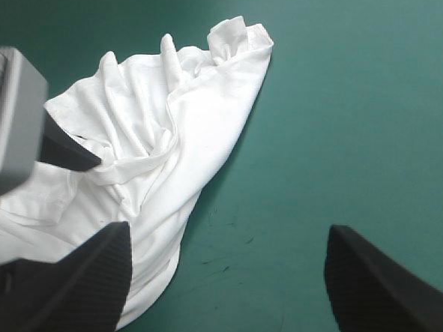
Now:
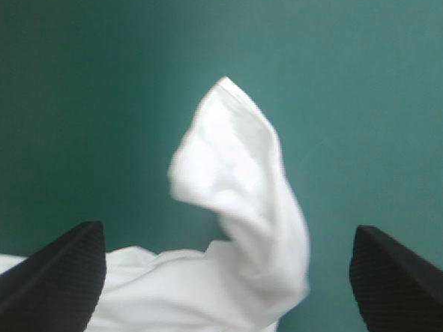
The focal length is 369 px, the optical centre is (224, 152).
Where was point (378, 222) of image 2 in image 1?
[338, 72]
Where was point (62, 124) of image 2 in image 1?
[113, 19]
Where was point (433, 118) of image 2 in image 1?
[380, 19]
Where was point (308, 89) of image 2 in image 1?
[291, 4]
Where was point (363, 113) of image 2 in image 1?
[330, 17]
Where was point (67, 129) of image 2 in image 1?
[116, 21]
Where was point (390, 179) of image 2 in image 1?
[348, 50]
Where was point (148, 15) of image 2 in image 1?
out of view
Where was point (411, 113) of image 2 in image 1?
[364, 17]
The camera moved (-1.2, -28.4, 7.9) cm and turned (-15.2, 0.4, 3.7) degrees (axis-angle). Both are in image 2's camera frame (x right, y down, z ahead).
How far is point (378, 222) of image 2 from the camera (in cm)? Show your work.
Match in image 1: (338, 72)
Lens distortion: small
Without the rotation = (338, 72) rotated by (15.2, -0.4, -3.7) degrees = (338, -47)
Shift in y = -47 - 222 = -269 px
Pixels from centre = -47 - 152 = -199 px
Depth = (focal length * move down - pixels from centre * move ahead) / shift = (369 * (-28.4) - (-199) * 7.9) / (-269) = (-10479.6 - (-1572.1)) / (-269) = -8907.5 / (-269) = 33.1 cm
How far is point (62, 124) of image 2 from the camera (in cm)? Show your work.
Match in image 1: (113, 19)
Lens distortion: small
Without the rotation = (113, 19) rotated by (15.2, -0.4, -3.7) degrees = (81, -98)
Shift in y = -98 - 124 = -222 px
Pixels from centre = -98 - 152 = -250 px
Depth = (focal length * move down - pixels from centre * move ahead) / shift = (369 * (-28.4) - (-250) * 7.9) / (-222) = (-10479.6 - (-1975)) / (-222) = -8504.6 / (-222) = 38.3 cm
